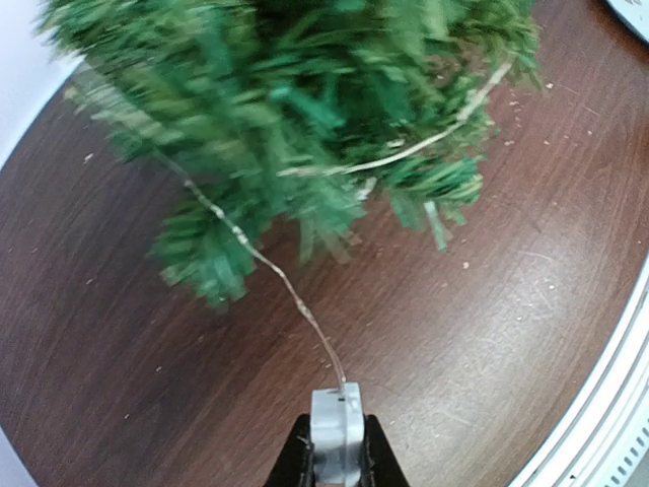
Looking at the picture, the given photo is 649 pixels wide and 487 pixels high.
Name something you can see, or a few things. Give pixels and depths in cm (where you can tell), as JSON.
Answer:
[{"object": "white box", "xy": [337, 408], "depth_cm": 8.3}, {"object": "thin pale wire", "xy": [266, 262]}]

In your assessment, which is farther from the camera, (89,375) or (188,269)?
(89,375)

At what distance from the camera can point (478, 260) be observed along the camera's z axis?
255 millimetres

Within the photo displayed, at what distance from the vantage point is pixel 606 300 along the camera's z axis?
0.779ft

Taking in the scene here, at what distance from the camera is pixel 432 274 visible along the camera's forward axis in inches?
10.07

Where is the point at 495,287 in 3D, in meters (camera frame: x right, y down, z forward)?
(0.128, 0.026, 0.250)

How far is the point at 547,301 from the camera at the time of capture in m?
0.24

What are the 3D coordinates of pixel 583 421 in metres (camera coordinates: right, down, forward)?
(0.218, 0.146, 0.219)

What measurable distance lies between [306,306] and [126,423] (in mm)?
208

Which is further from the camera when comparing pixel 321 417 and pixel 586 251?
pixel 586 251

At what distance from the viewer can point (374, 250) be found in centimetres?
26.3

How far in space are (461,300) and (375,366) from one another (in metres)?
0.08

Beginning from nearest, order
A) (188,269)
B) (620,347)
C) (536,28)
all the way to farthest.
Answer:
(188,269) → (620,347) → (536,28)

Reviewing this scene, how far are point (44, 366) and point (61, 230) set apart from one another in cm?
15.1

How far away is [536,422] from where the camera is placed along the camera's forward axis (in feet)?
0.74

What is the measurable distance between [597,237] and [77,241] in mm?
510

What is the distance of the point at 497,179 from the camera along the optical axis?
0.873 feet

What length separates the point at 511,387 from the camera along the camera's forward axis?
0.766 feet
